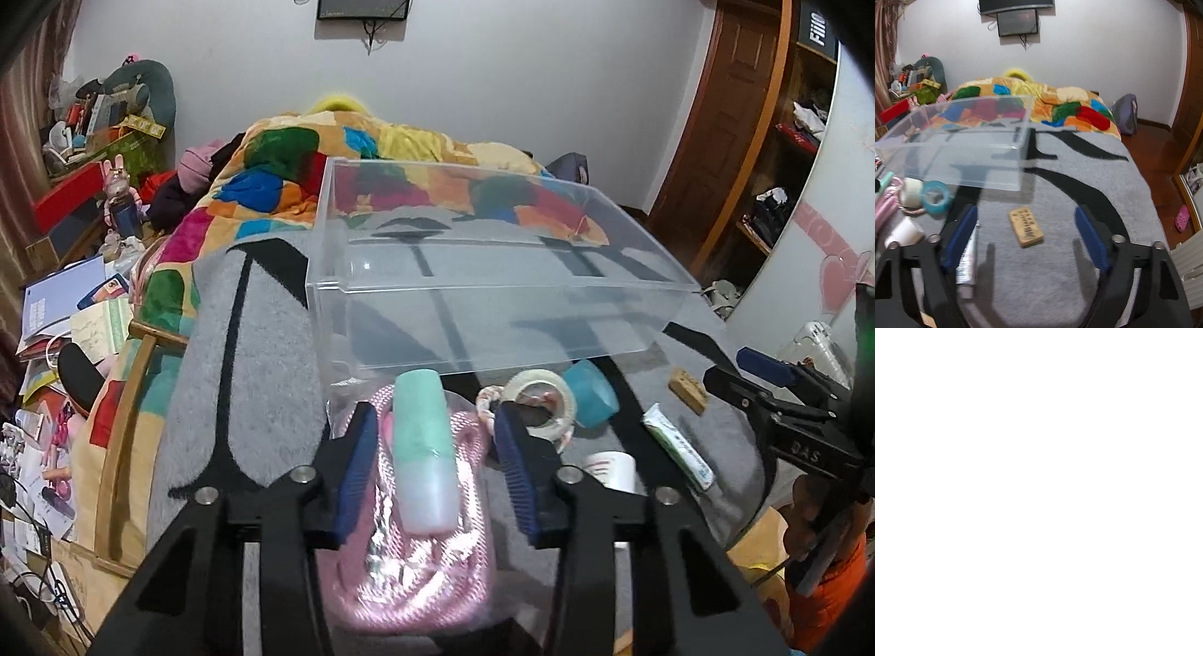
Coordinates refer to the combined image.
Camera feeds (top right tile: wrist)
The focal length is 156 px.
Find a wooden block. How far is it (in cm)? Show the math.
Pixel: (1025, 226)
Edge pixels: (1013, 231), (1036, 222)
Size in the image = √((1036 − 1013)² + (231 − 222)²) = 25 px
True size ≈ 2.4 cm
Depth = focal length × true size / size in the image = 156 × 2.4 / 25 = 15.0 cm
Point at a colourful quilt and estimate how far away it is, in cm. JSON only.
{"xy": [1053, 101], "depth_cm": 74.9}
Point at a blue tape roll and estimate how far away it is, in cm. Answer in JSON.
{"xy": [936, 197], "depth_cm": 19.0}
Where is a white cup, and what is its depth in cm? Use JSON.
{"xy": [904, 232], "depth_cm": 12.0}
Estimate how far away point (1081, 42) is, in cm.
112.6
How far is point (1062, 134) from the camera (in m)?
0.292
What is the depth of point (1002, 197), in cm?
18.8
